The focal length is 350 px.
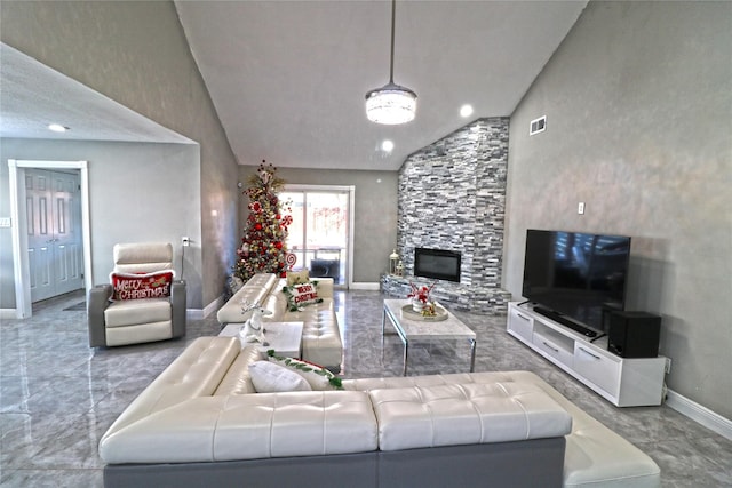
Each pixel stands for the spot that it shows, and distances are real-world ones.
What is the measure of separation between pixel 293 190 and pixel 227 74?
276 cm

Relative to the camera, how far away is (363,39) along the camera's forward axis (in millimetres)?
4023

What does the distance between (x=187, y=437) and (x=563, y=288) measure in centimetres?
374

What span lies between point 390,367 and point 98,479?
2.28 meters

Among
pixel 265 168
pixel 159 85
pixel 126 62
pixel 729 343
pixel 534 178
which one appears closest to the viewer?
pixel 729 343

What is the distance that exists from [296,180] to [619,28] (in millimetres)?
5284

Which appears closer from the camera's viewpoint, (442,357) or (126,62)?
(126,62)

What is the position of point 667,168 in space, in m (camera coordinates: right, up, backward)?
(2.50, 0.63, -2.92)

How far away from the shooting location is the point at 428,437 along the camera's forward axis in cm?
122

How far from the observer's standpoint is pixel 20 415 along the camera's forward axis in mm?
2529

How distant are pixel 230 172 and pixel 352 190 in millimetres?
2284

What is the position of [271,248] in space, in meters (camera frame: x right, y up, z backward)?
(-1.57, -0.08, -5.85)

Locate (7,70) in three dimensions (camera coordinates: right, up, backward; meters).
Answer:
(-2.25, 1.09, -2.21)

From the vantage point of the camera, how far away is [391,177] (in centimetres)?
714

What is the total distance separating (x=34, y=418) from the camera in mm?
2496

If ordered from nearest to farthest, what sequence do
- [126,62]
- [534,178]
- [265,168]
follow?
[126,62] < [534,178] < [265,168]

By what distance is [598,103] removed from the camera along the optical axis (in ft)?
11.9

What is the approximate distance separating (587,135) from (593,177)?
0.48 meters

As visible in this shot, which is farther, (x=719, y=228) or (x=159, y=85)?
(x=159, y=85)

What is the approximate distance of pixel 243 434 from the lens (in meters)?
1.13

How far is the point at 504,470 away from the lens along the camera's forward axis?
1.26 metres

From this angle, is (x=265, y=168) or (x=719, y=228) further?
(x=265, y=168)

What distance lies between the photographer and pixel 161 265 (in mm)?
4305
